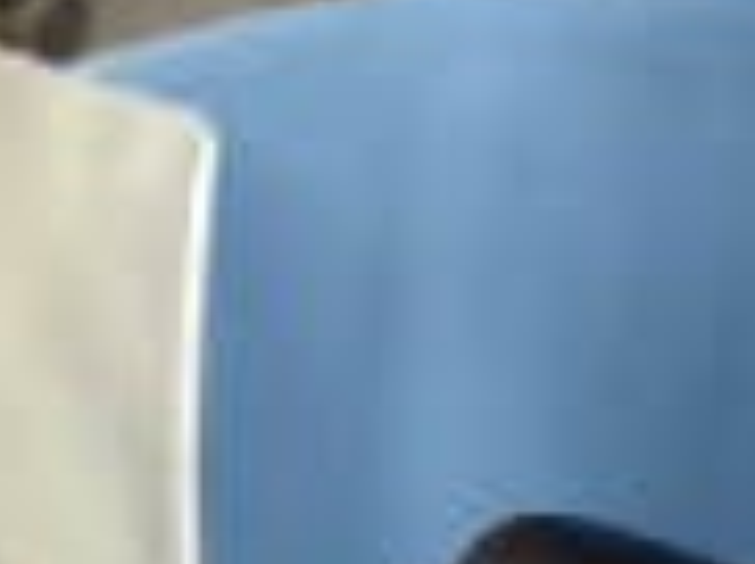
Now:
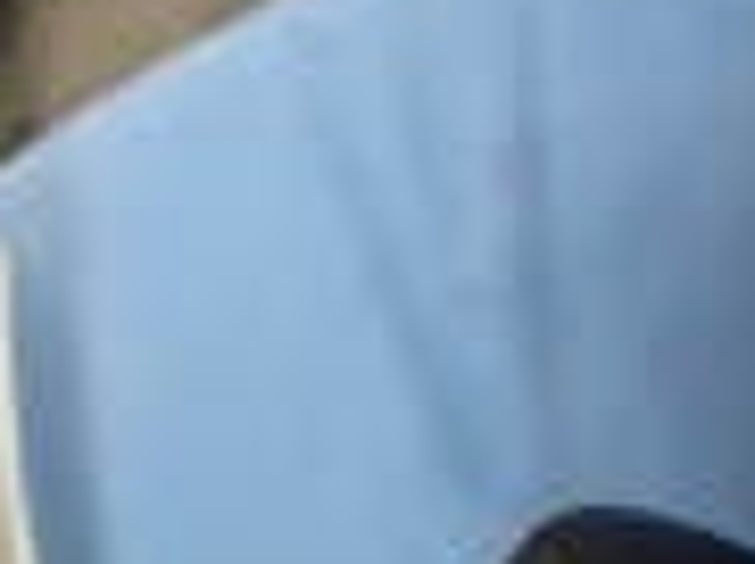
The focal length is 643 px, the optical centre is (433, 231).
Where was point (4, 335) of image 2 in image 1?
[192, 266]
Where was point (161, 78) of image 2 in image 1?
out of view
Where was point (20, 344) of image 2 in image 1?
[216, 281]
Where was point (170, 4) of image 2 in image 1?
out of view
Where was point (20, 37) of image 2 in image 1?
out of view
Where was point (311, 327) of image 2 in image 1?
out of view
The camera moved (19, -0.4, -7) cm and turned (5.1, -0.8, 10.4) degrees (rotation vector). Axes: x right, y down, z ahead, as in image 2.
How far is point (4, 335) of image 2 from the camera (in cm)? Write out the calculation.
Match in image 1: (192, 266)
Lens distortion: too large to triangulate
Depth by eye ≈ 40.4 cm
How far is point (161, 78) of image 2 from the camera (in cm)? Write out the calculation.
Match in image 1: out of view, so can't triangulate
Depth by eye ≈ 30.9 cm
